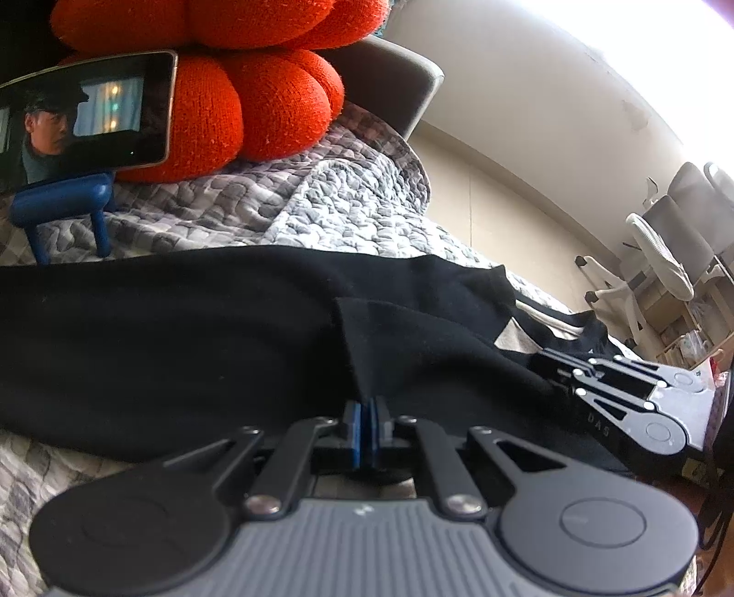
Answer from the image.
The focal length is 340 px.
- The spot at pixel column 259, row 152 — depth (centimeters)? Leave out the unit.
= 26.1
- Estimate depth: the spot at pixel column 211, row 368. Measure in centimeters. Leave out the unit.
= 15.8
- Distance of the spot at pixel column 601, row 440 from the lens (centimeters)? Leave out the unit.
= 16.1
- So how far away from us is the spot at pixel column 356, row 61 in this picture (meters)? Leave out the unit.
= 0.374
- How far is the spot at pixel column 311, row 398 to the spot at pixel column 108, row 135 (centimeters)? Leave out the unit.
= 19.6
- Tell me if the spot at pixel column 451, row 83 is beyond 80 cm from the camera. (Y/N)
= Y
